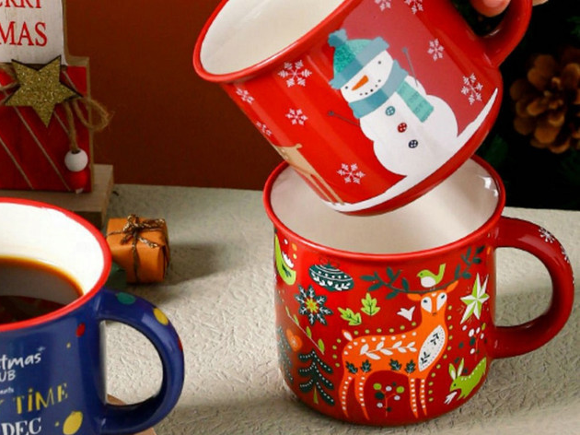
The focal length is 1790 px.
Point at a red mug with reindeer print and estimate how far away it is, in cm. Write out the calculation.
Location: (400, 297)
Opposite edges: (278, 319), (568, 266)
Apparent size = √((568 - 278)² + (319 - 266)²) = 295 px
Physical size ≈ 11.8 cm
Distance from the camera = focal length × physical size / apparent size = 1790 × 11.8 / 295 = 71.6 cm
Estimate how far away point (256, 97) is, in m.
0.67
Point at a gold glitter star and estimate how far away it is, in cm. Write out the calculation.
Location: (40, 88)
Opposite edges: (17, 81), (78, 96)
Apparent size = √((78 - 17)² + (96 - 81)²) = 63 px
Physical size ≈ 2.9 cm
Distance from the camera = focal length × physical size / apparent size = 1790 × 2.9 / 63 = 82.4 cm
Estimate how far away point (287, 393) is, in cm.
76.1
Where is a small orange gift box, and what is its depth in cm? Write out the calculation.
Location: (139, 248)
Opposite edges: (121, 217), (160, 280)
Apparent size = √((160 - 121)² + (280 - 217)²) = 74 px
Physical size ≈ 3.4 cm
Distance from the camera = focal length × physical size / apparent size = 1790 × 3.4 / 74 = 82.2 cm
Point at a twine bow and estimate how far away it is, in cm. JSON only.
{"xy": [14, 84], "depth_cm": 83.0}
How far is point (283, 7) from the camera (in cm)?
72.4
